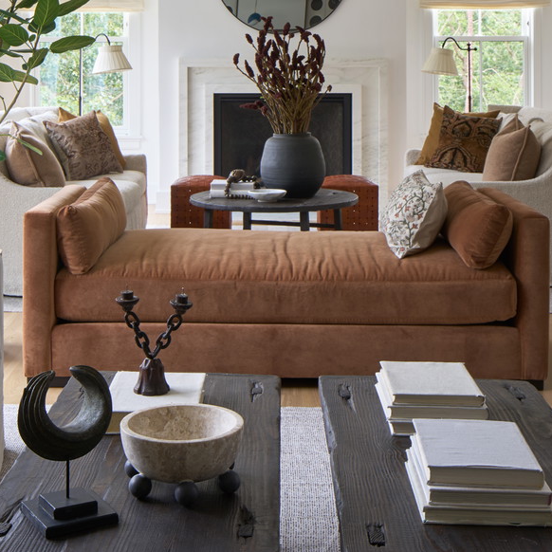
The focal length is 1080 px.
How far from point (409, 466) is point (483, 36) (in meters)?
7.63

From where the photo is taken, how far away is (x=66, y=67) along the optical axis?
30.5 ft

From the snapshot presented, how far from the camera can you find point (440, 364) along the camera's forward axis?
2.60 meters

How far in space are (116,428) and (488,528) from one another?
837 mm

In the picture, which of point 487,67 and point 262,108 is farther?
point 487,67

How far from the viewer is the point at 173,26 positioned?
8632mm

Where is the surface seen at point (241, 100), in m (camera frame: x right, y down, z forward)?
(-0.27, -1.40, 8.58)

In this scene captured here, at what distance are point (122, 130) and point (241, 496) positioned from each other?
770 cm

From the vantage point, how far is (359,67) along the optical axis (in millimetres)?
8554

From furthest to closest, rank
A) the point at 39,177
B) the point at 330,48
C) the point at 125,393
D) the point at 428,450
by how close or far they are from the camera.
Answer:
the point at 330,48
the point at 39,177
the point at 125,393
the point at 428,450

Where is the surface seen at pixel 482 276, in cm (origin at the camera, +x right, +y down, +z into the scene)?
(73, 0, 382)

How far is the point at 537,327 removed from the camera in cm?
381

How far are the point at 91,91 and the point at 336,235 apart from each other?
5.56 m

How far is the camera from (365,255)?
3982mm

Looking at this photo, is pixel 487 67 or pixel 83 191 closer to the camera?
pixel 83 191

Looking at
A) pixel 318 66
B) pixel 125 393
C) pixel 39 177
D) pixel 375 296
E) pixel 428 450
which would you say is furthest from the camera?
pixel 39 177

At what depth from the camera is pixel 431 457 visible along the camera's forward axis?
1905 mm

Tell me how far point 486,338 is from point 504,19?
237 inches

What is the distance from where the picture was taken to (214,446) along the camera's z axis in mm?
1913

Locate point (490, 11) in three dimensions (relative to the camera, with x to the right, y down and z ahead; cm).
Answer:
(183, -225, 917)

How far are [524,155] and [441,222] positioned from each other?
2097 millimetres

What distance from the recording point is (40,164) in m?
5.82

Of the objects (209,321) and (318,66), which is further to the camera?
(318,66)
